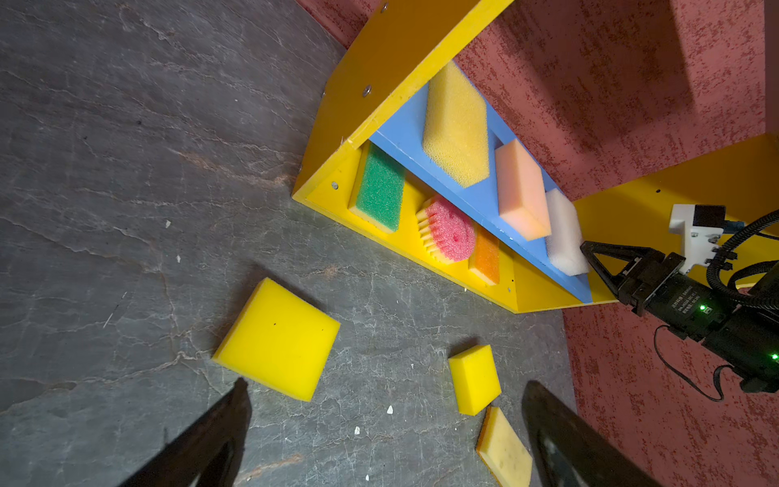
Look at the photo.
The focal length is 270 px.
When the gripper slides sideways to push the orange sponge at (523, 208), which side of the gripper trails, left or right, from the camera's view?
Answer: left
Bucketing x into two bins where bin 0 is the left half, which does the orange sponge at (523, 208) fall in, column 0 or column 1?
Answer: column 1
If a banner gradually covered the image from the bottom up, which of the yellow sponge at (455, 146) or the pink round sponge at (447, 230) would be hidden first?
Answer: the pink round sponge
